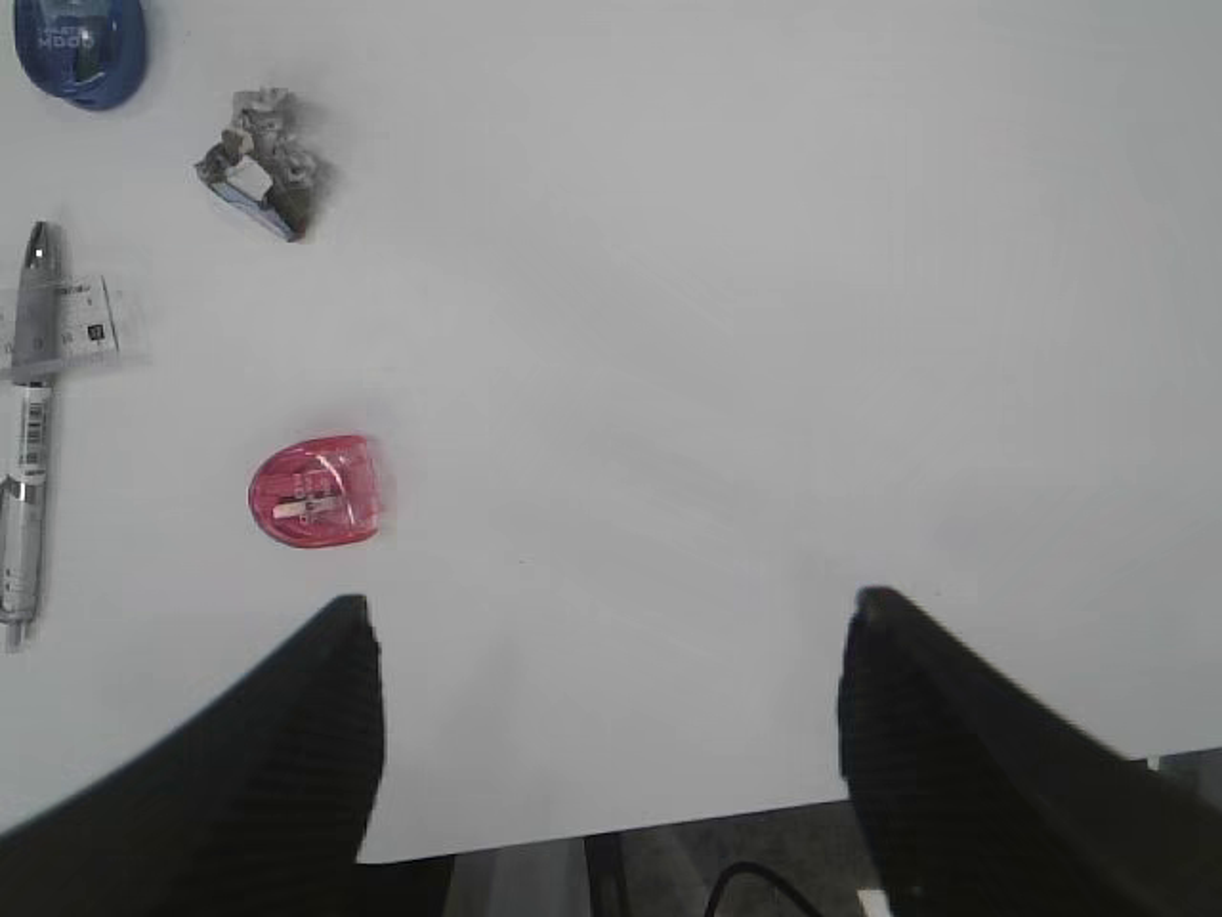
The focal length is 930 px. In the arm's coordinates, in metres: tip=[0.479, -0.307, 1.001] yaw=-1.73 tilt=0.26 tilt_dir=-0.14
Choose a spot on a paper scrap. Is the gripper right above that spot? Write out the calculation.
Paper scrap: at (264, 163)
Spot straight below the gripper: (596, 393)
Offset right in the picture ~ -0.108 m
Offset up in the picture ~ 0.077 m
Picture right, in the arm's axes = (cos(yaw), sin(yaw)) = (cos(-1.73), sin(-1.73)) = (-0.159, -0.987)
Picture up, in the arm's axes = (-sin(yaw), cos(yaw)) = (0.987, -0.159)
Move = offset right * picture right + offset up * picture up = -0.108 * (-0.159, -0.987) + 0.077 * (0.987, -0.159) = (0.093, 0.094) m
Goal = tip + move = (0.479, -0.307) + (0.093, 0.094) = (0.572, -0.213) m
Distance to move = sqrt(0.093**2 + 0.094**2) = 0.132 m
Lined up (within 0.02 m)? 0.132 >= 0.02, so no
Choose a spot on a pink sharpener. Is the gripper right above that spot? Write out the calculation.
Pink sharpener: at (319, 493)
Spot straight below the gripper: (596, 393)
Offset right in the picture ~ -0.094 m
Offset up in the picture ~ -0.032 m
Picture right, in the arm's axes = (cos(yaw), sin(yaw)) = (cos(-1.73), sin(-1.73)) = (-0.159, -0.987)
Picture up, in the arm's axes = (-sin(yaw), cos(yaw)) = (0.987, -0.159)
Move = offset right * picture right + offset up * picture up = -0.094 * (-0.159, -0.987) + (-0.032) * (0.987, -0.159) = (-0.017, 0.098) m
Goal = tip + move = (0.479, -0.307) + (-0.017, 0.098) = (0.462, -0.209) m
Distance to move = sqrt((-0.017)**2 + 0.098**2) = 0.099 m
Lined up (within 0.02 m)? 0.099 >= 0.02, so no
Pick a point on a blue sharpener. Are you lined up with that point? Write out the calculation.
Blue sharpener: at (81, 48)
Spot straight below the gripper: (596, 393)
Offset right in the picture ~ -0.166 m
Offset up in the picture ~ 0.113 m
Picture right, in the arm's axes = (cos(yaw), sin(yaw)) = (cos(-1.73), sin(-1.73)) = (-0.159, -0.987)
Picture up, in the arm's axes = (-sin(yaw), cos(yaw)) = (0.987, -0.159)
Move = offset right * picture right + offset up * picture up = -0.166 * (-0.159, -0.987) + 0.113 * (0.987, -0.159) = (0.138, 0.146) m
Goal = tip + move = (0.479, -0.307) + (0.138, 0.146) = (0.617, -0.161) m
Distance to move = sqrt(0.138**2 + 0.146**2) = 0.201 m
Lined up (within 0.02 m)? 0.201 >= 0.02, so no
